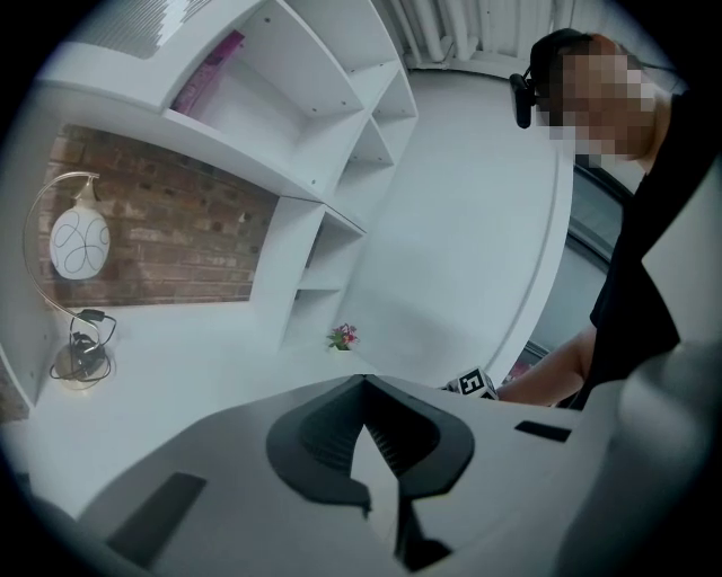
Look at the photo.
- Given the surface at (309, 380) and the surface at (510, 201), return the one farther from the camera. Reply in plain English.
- The surface at (510, 201) is farther.
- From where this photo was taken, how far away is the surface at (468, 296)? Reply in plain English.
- Looks like 0.703 meters.
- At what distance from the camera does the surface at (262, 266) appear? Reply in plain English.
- Maybe 0.563 meters.
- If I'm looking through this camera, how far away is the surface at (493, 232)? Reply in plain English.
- It's roughly 0.652 meters from the lens.
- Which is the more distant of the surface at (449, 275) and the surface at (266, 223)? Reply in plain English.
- The surface at (449, 275) is further.
